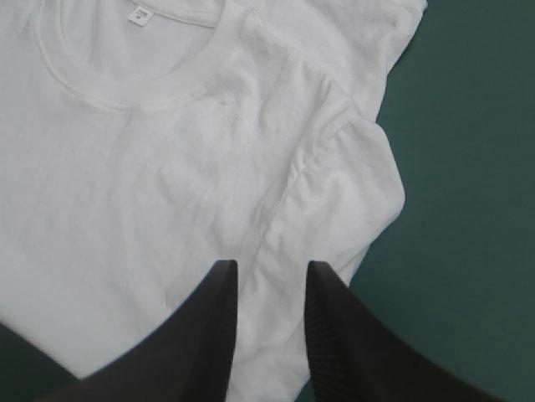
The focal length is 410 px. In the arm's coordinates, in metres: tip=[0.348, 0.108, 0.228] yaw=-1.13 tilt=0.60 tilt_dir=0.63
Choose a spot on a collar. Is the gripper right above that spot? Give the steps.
Collar: at (126, 79)
Where the gripper would land: (295, 284)
Error right in the image ≈ -0.128 m
Error up in the image ≈ 0.146 m
Image right, in the arm's axes = (cos(yaw), sin(yaw)) = (cos(-1.13), sin(-1.13)) = (0.427, -0.904)
Image up, in the arm's axes = (-sin(yaw), cos(yaw)) = (0.904, 0.427)
Move = error right × image right + error up × image up = -0.128 × (0.427, -0.904) + 0.146 × (0.904, 0.427) = (0.077, 0.178) m
Target = tip + move = (0.348, 0.108) + (0.077, 0.178) = (0.425, 0.286) m
Distance to move = √(0.077² + 0.178²) = 0.194 m
Lined up (within 0.02 m)? 0.194 ≥ 0.02, so no
